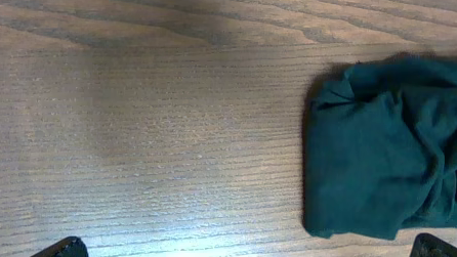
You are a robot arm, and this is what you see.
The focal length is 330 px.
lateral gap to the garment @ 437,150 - 16.4 centimeters to the right
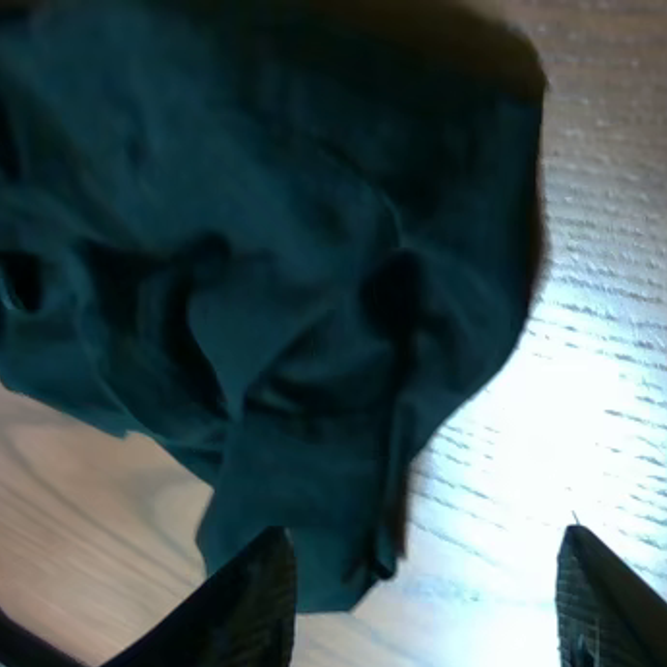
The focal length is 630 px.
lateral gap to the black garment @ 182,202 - 6.7 centimeters to the left
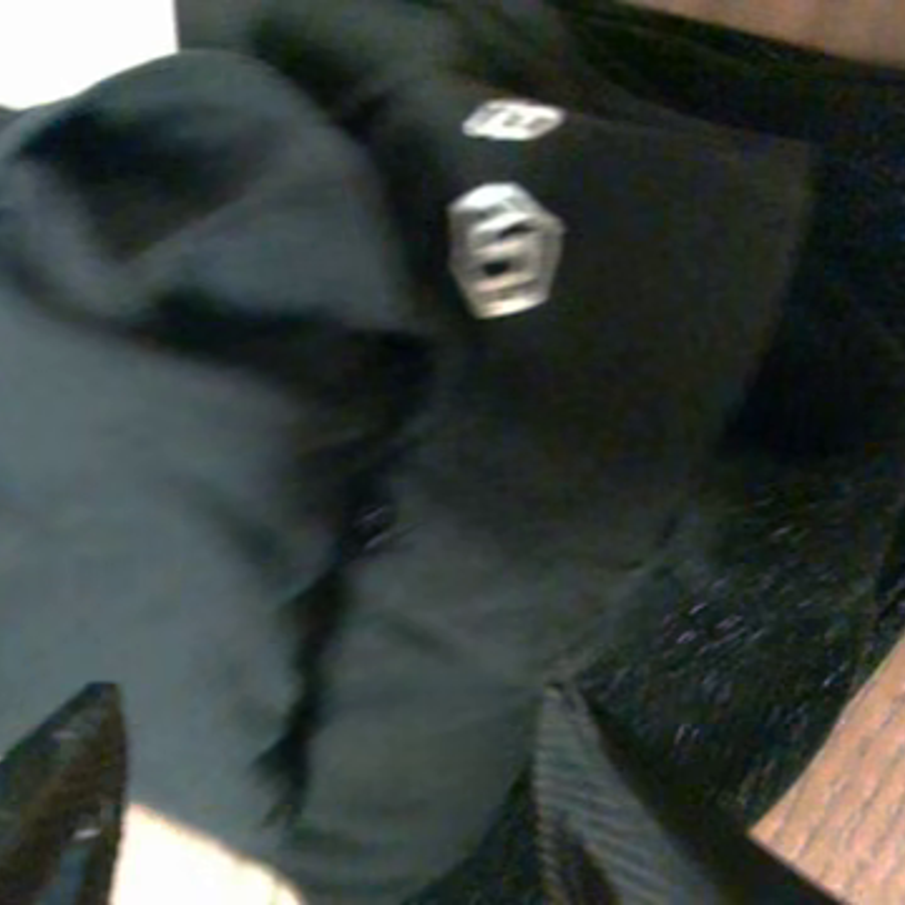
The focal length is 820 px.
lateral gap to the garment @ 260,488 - 1.4 centimeters to the left
